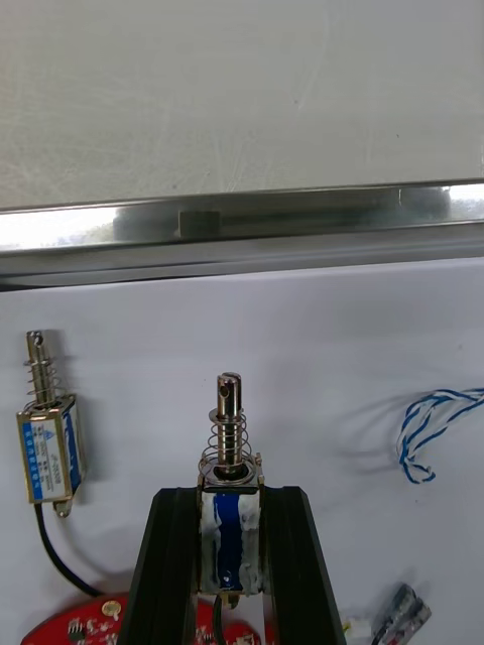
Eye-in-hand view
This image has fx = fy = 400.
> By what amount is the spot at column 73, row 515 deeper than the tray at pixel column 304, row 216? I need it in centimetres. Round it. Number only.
3
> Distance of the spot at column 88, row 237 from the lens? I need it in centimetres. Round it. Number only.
10
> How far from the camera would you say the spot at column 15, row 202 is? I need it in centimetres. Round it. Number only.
13
